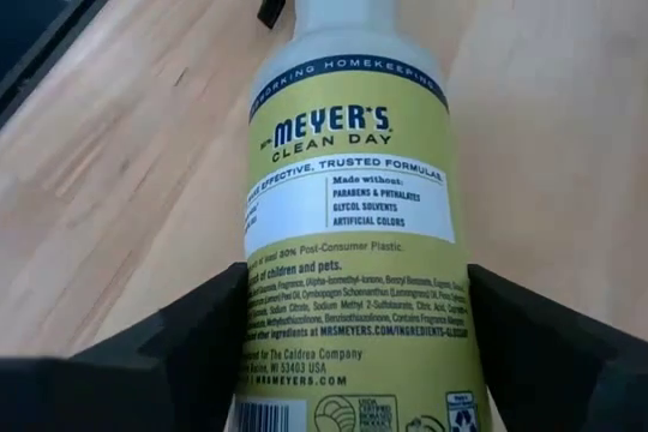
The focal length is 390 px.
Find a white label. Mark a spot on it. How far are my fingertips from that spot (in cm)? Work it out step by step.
Where the fingertips would meet: at (361, 281), depth ~ 10.9 cm
White label: at (341, 192), depth ~ 8.9 cm
Ahead = object depth - fingertip depth = 8.9 - 10.9 = -2.0 cm
Right of the fingertips ~ -0.6 cm
Down from the fingertips ~ -2.4 cm
Distance = sqrt(ahead**2 + right**2 + down**2) = sqrt((-2.0)**2 + (-0.6)**2 + (-2.4)**2) = 3.2 cm
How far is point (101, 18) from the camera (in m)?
0.211
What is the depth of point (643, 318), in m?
0.151
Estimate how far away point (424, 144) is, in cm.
9.8
